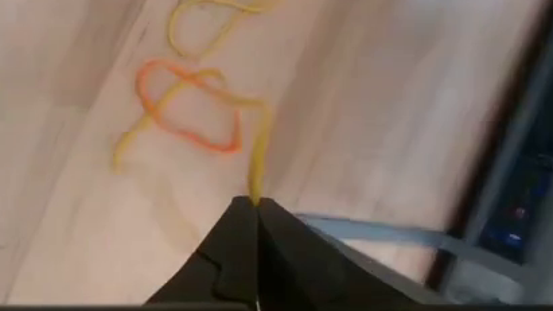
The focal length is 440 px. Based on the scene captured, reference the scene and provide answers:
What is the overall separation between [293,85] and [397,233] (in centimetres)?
19.0

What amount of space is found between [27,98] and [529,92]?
1.509 feet

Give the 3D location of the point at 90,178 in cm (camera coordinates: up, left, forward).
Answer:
(-1.2, 9.4, 21.1)

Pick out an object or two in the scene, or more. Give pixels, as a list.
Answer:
- thin yellow rubber band [260,131]
- orange band [187,109]

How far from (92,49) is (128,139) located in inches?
1.93

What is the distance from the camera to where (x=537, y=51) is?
47.2 centimetres

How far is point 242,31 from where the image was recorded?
0.811ft

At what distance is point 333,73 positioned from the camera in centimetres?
30.3

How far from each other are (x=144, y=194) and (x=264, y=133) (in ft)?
0.28

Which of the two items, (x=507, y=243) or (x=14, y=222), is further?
(x=507, y=243)

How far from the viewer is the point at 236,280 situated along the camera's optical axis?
2.60 inches

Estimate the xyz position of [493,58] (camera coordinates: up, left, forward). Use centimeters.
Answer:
(9.1, -19.9, 43.4)

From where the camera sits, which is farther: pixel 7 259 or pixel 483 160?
pixel 483 160

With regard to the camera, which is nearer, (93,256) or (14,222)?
(14,222)

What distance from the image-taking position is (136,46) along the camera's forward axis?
209 millimetres

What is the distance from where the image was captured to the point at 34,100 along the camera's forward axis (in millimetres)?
184

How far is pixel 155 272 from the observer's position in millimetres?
251

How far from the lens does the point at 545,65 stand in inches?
18.31
